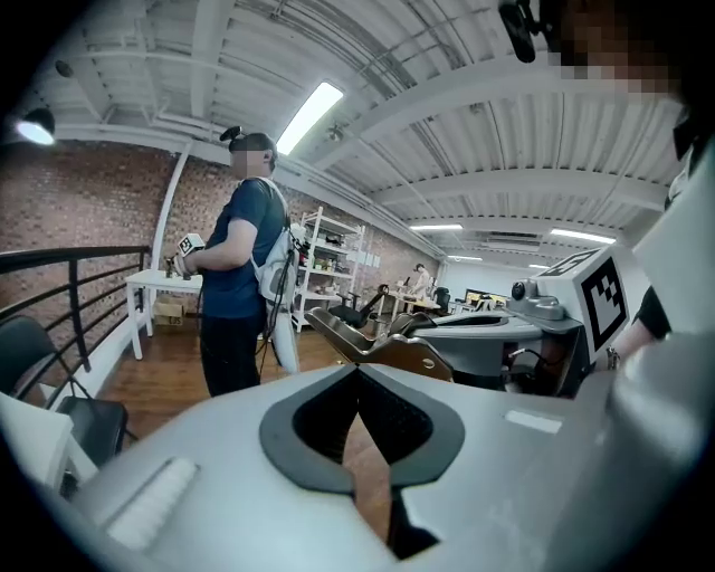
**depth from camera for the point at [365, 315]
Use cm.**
Approx. 253.2 cm.

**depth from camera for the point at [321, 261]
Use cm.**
Approx. 281.8 cm.

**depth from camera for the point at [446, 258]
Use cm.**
Approx. 577.3 cm.

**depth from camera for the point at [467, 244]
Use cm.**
Approx. 475.6 cm.

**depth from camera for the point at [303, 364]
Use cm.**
Approx. 175.0 cm.

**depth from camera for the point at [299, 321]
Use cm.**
Approx. 253.2 cm.

